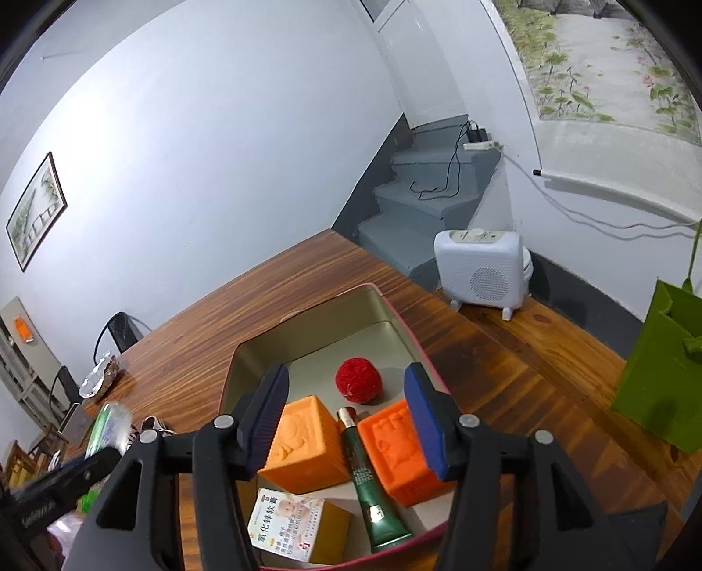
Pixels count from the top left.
Edge to edge, the red ball spans four centimetres.
In this image, the depth of the container is roughly thirty centimetres.
Taking depth into account, the green tube seen at (368,478) and the white heater seen at (483,268) are fifty-seven centimetres apart.
From where the picture was taken, the medicine box is about twelve centimetres away.
